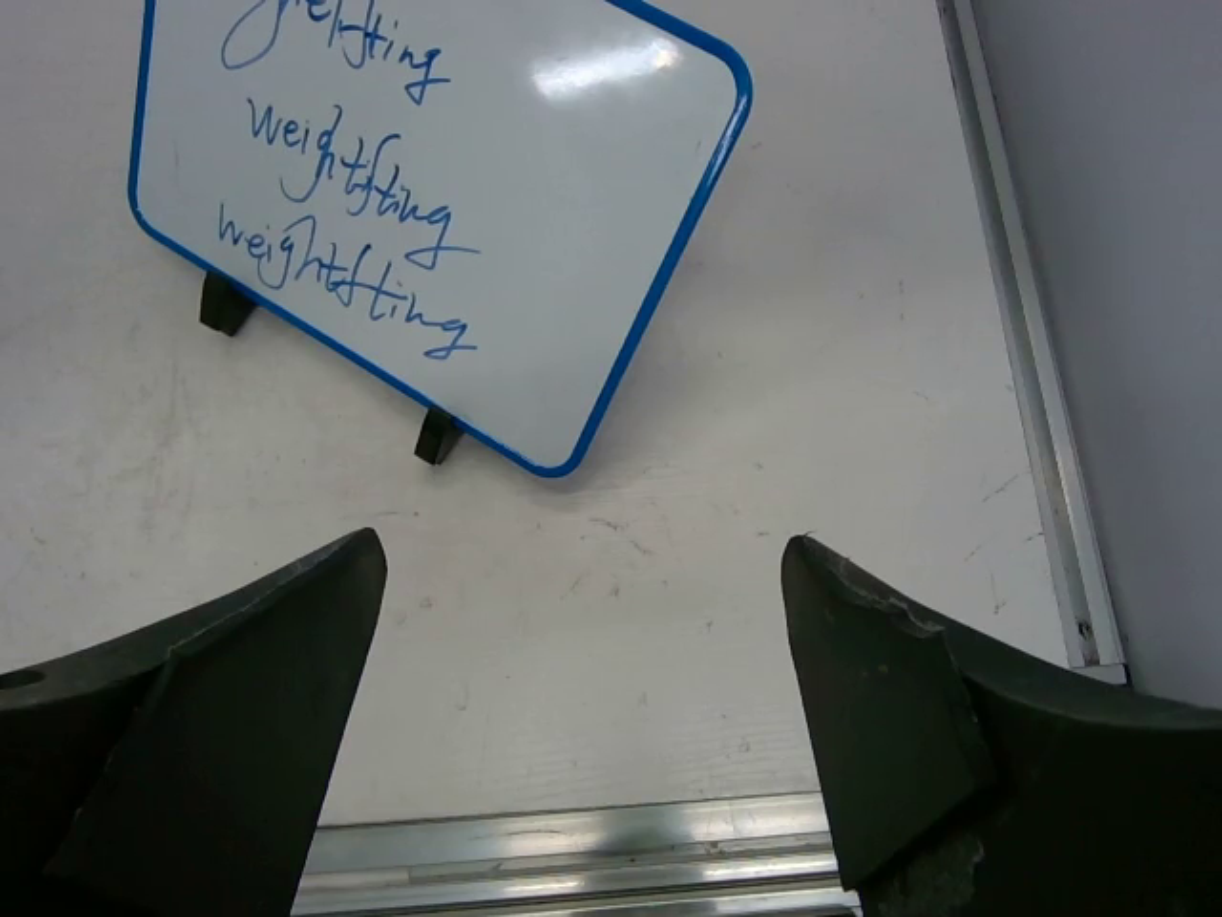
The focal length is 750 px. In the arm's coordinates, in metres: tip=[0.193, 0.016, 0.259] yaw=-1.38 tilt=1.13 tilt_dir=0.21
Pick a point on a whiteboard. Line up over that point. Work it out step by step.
Whiteboard: at (461, 190)
Spot straight below the gripper: (619, 615)
Gap right in the picture ≈ -0.071 m
Gap up in the picture ≈ 0.186 m
Picture right, in the arm's axes = (cos(yaw), sin(yaw)) = (cos(-1.38), sin(-1.38)) = (0.190, -0.982)
Picture up, in the arm's axes = (-sin(yaw), cos(yaw)) = (0.982, 0.190)
Move = gap right · picture right + gap up · picture up = -0.071 · (0.190, -0.982) + 0.186 · (0.982, 0.190) = (0.169, 0.105) m
Target = tip + move = (0.193, 0.016) + (0.169, 0.105) = (0.362, 0.121) m
Length of the move = √(0.169² + 0.105²) = 0.199 m
Lined up to begin with (within 0.02 m)? 0.199 ≥ 0.02, so no
